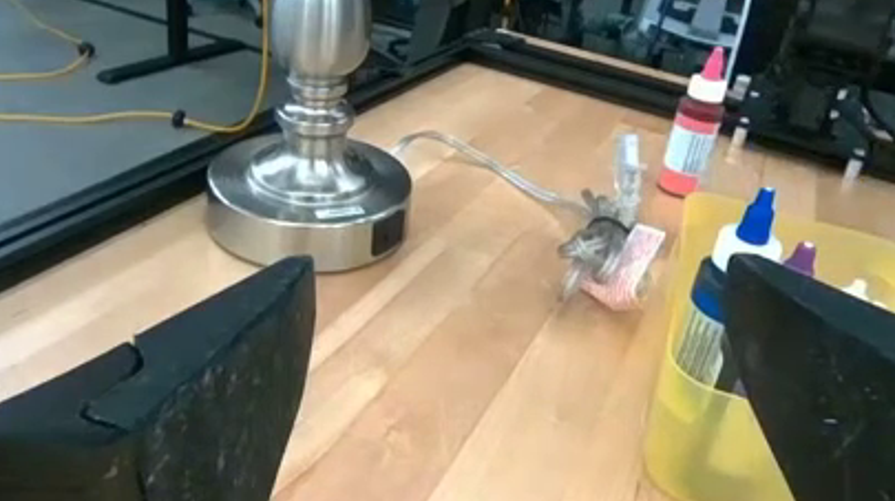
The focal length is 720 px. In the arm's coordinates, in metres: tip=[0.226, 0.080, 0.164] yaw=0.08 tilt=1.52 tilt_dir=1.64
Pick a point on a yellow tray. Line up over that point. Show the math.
Yellow tray: at (710, 462)
Going straight down, the gripper lands: below the image
Error right in the image ≈ 0.109 m
Error up in the image ≈ 0.114 m
Image right, in the arm's axes = (cos(yaw), sin(yaw)) = (cos(0.08), sin(0.08)) = (0.997, 0.080)
Image up, in the arm's axes = (-sin(yaw), cos(yaw)) = (-0.080, 0.997)
Move = error right × image right + error up × image up = 0.109 × (0.997, 0.080) + 0.114 × (-0.080, 0.997) = (0.100, 0.122) m
Target = tip + move = (0.226, 0.080) + (0.100, 0.122) = (0.326, 0.202) m
Length of the move = √(0.100² + 0.122²) = 0.158 m
Lined up already (within 0.02 m)? 0.158 ≥ 0.02, so no
